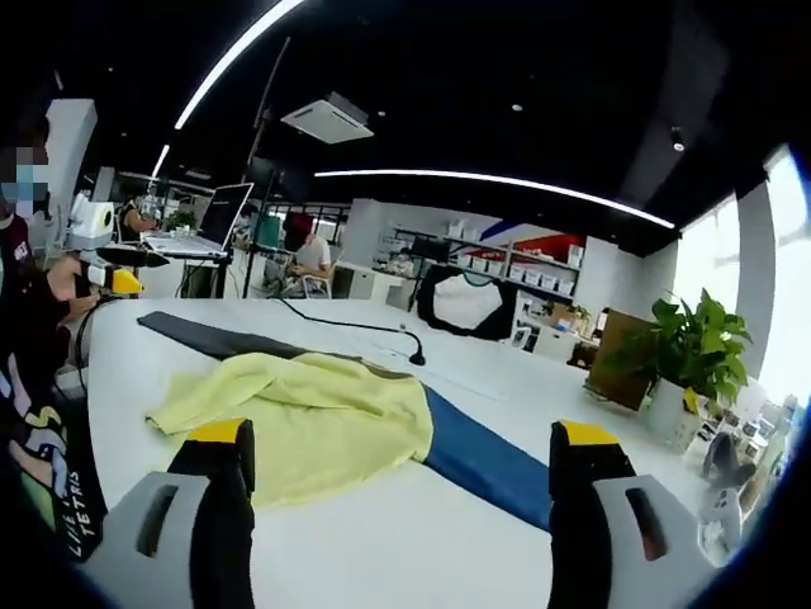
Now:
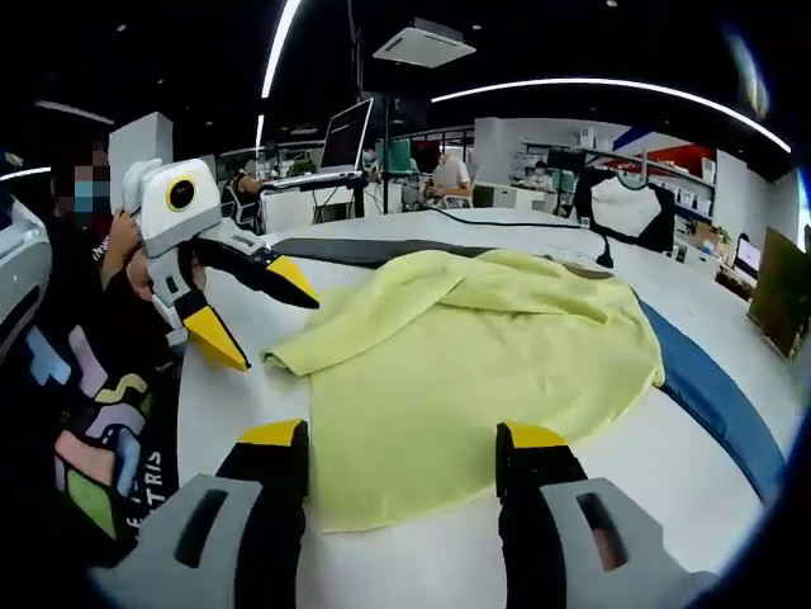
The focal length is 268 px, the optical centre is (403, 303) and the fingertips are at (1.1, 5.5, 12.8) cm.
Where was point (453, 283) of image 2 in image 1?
[266, 382]
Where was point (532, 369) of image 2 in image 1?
[309, 446]
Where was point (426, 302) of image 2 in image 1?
[246, 395]
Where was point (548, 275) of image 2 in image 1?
[349, 376]
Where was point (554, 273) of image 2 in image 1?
[356, 374]
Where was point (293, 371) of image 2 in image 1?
[163, 430]
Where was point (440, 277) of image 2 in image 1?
[261, 375]
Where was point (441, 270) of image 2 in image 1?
[262, 370]
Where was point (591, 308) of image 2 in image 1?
[370, 406]
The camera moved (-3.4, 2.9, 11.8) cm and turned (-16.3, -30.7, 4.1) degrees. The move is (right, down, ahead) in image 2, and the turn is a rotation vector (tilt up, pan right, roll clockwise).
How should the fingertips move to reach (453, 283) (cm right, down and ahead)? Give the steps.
In image 1: (266, 382)
Lens distortion: too large to triangulate
Depth by eye ~ 24.8 cm
Right of the camera = (x - centre x) * depth / focal length = (453 - 403) * 24.8 / 268 = 4.6 cm
Down from the camera = (y - centre y) * depth / focal length = (283 - 303) * 24.8 / 268 = -1.9 cm
Offset = (right, down, depth) - fingertips = (4.6, -1.9, 24.8) - (1.1, 5.5, 12.8) = (3.5, -7.4, 12.0) cm
Between the fingers? no
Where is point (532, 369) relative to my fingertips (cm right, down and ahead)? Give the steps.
In image 1: (309, 446)
Lens distortion: too large to triangulate
Depth by eye ~ 16.3 cm
Right of the camera ~ 8.8 cm
Down from the camera ~ 4.5 cm
Offset = (right, down, depth) - fingertips = (8.8, 4.5, 16.3) - (1.1, 5.5, 12.8) = (7.7, -1.0, 3.5) cm
Between the fingers? no
